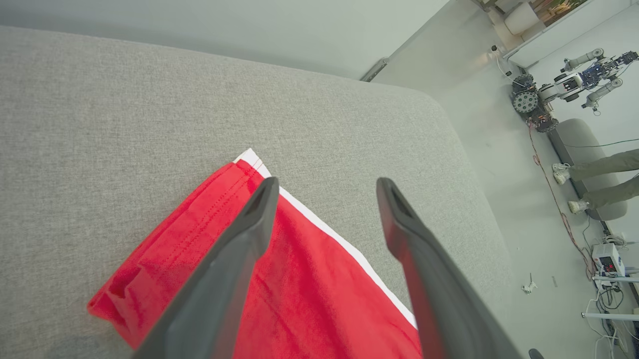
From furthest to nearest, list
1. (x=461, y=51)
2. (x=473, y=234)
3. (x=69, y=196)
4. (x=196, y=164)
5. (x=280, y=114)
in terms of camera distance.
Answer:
(x=461, y=51) → (x=473, y=234) → (x=280, y=114) → (x=196, y=164) → (x=69, y=196)

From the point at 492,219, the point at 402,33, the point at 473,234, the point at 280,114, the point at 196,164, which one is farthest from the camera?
the point at 402,33

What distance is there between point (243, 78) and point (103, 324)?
0.236m

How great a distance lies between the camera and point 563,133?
91.74 inches

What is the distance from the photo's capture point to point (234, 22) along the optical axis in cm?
48.0

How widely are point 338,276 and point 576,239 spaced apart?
2928mm

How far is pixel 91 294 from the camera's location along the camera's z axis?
135mm

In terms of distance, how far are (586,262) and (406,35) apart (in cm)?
274.5

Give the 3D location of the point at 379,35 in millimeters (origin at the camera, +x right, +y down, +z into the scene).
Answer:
(159, -357, 629)

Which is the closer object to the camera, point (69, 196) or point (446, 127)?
point (69, 196)

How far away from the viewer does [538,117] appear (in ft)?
7.074

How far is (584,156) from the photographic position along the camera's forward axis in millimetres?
2219

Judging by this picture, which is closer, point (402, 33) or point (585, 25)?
point (402, 33)

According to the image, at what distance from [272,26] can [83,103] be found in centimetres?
43.7

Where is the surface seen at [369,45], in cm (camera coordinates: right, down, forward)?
(13.8, -34.4, 65.5)

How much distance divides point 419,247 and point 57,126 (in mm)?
230

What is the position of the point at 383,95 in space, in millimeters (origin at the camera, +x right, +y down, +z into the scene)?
(111, -133, 419)

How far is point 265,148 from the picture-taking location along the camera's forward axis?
237 mm

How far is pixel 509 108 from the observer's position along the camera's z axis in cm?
220.3

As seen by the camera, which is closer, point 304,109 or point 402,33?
point 304,109

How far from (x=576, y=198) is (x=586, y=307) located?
111.4cm

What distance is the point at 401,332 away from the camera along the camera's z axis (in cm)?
20.0

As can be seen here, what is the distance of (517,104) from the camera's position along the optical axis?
2.130 meters
